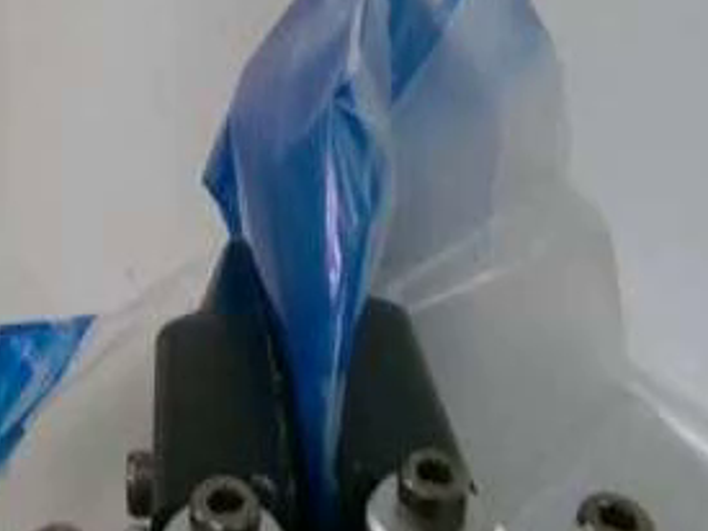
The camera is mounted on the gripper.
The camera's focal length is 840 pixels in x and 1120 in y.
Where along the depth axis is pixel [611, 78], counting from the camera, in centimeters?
28.7 cm
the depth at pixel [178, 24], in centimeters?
37.9 cm
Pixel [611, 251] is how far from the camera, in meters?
0.282 m
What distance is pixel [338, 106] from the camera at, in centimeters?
12.8 cm
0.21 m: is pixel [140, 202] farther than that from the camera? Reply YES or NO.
YES
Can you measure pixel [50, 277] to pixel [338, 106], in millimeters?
322 mm
